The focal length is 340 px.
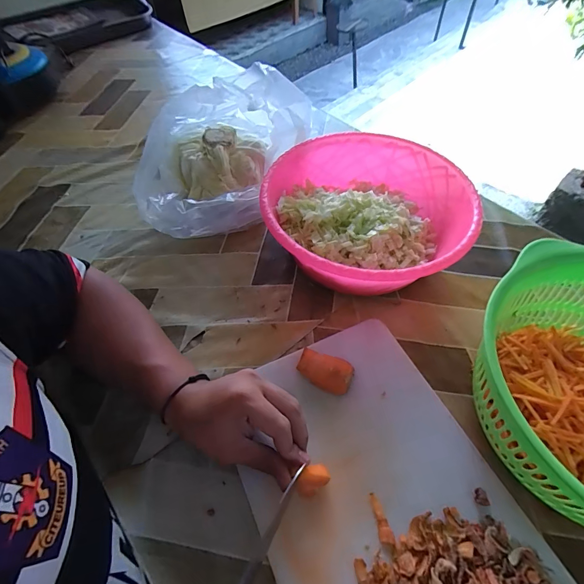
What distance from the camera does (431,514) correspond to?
0.913ft

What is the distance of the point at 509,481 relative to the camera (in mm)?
297

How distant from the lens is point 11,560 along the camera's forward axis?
0.535 ft

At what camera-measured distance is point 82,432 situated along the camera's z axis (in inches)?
12.41

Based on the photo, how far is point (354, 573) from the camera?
0.26 metres

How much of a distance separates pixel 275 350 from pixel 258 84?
33.2cm

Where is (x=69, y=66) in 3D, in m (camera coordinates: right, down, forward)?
(-0.490, -0.498, 0.754)

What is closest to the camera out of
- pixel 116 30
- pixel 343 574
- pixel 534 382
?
pixel 343 574

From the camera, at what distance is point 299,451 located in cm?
27.5

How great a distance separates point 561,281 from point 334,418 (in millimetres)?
242

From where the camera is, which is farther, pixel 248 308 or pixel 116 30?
pixel 116 30

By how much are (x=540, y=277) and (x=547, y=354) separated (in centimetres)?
8.3

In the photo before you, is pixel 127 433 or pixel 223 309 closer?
pixel 127 433

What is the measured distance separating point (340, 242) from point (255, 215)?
135 millimetres

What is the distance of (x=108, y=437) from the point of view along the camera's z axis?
1.041ft

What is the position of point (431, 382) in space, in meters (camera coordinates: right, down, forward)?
(0.145, 0.094, 0.355)

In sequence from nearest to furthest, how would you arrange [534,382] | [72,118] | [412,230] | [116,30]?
[534,382] → [412,230] → [72,118] → [116,30]

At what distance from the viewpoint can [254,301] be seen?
0.41 meters

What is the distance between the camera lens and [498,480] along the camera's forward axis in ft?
0.97

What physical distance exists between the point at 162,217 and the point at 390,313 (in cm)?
30.3

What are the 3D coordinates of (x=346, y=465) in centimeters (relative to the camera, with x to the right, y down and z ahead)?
(4.8, 15.3, 30.0)

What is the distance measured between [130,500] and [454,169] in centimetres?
48.4
